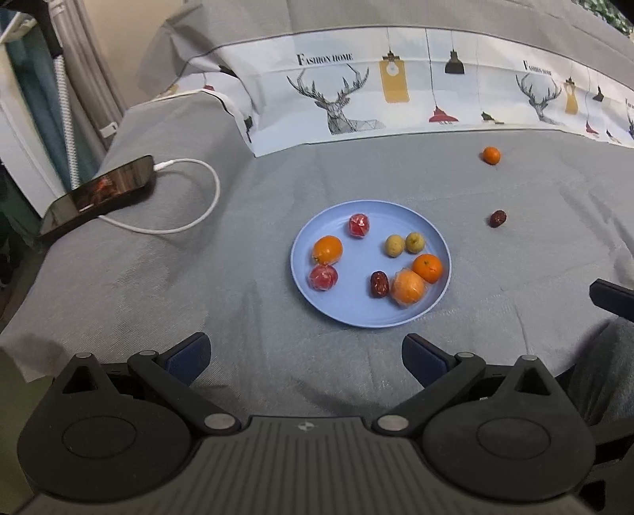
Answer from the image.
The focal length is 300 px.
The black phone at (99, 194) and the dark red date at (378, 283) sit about 0.335 metres from each other.
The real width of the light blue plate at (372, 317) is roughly 0.200 metres.
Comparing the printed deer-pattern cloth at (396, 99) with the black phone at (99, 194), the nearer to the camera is the black phone.
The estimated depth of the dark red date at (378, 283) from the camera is 0.332 metres.
